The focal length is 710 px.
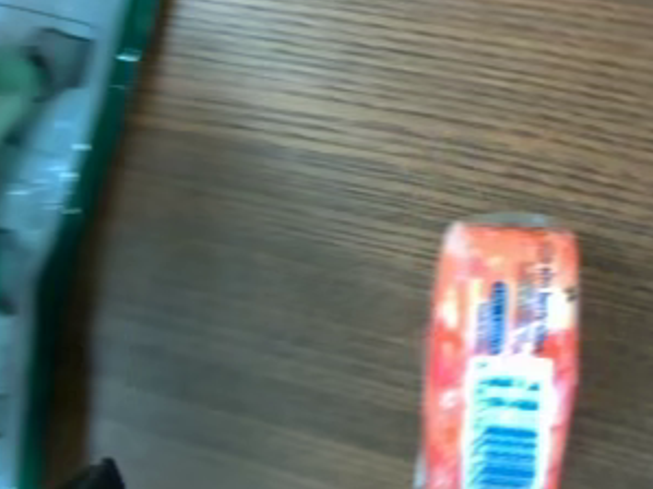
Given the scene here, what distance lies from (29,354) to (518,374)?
14.6 centimetres

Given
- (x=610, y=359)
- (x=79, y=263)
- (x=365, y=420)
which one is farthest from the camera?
(x=79, y=263)

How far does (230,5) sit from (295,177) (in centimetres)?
5.3

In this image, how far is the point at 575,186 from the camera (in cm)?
18.1

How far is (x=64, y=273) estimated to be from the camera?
221mm

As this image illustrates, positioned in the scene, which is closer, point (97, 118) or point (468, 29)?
point (468, 29)

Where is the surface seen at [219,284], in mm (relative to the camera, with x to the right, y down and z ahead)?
(-31, 12, 212)

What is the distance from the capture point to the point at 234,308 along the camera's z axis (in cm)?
21.1

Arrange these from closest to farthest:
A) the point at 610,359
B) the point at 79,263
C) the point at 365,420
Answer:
the point at 610,359
the point at 365,420
the point at 79,263

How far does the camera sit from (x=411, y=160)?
0.634ft

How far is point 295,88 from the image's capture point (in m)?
0.202

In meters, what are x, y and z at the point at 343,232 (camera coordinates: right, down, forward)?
(0.006, -0.003, 0.200)

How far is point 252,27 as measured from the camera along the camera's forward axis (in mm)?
205

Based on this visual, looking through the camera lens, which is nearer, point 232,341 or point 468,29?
point 468,29

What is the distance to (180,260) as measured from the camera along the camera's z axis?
8.47 inches

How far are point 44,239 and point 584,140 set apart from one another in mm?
152

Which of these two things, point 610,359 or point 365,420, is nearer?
point 610,359

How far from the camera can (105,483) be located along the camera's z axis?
90 millimetres

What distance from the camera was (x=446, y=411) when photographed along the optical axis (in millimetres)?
139

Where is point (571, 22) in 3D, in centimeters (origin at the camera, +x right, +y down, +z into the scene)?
(6.4, -5.8, 17.9)

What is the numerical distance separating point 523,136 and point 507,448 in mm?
86

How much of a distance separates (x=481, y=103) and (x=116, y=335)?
0.129m

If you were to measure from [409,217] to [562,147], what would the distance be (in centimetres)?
4.5
